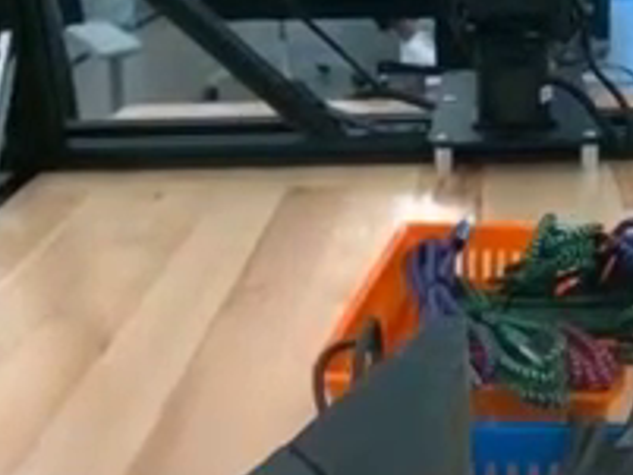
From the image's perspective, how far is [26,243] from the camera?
680mm

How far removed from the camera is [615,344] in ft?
1.152

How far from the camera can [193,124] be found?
0.824m

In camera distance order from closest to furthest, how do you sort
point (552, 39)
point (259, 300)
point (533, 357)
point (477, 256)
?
point (533, 357)
point (477, 256)
point (259, 300)
point (552, 39)

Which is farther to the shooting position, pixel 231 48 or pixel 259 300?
pixel 231 48

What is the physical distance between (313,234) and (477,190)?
0.124 meters

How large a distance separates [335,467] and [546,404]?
0.884ft

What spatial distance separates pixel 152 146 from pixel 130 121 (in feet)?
0.215

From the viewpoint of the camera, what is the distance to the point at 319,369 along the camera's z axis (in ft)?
1.238

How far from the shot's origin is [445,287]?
430 mm

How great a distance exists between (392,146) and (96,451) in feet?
1.245

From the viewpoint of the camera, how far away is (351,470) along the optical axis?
7.1 centimetres

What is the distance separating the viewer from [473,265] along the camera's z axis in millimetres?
491

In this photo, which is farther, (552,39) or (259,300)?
(552,39)

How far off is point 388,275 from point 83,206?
0.341 m

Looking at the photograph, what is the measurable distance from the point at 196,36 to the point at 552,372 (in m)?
0.495

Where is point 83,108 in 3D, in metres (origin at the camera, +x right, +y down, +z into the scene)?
(-0.195, -0.113, 0.919)

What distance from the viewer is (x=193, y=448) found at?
44.7cm

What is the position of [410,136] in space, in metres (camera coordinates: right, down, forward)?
(0.073, -0.076, 0.760)

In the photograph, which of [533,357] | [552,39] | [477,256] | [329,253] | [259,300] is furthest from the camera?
[552,39]

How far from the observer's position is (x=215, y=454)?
440 millimetres

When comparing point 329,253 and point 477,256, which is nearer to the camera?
point 477,256

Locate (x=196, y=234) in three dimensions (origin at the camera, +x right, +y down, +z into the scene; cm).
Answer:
(-7.2, -0.3, 67.1)
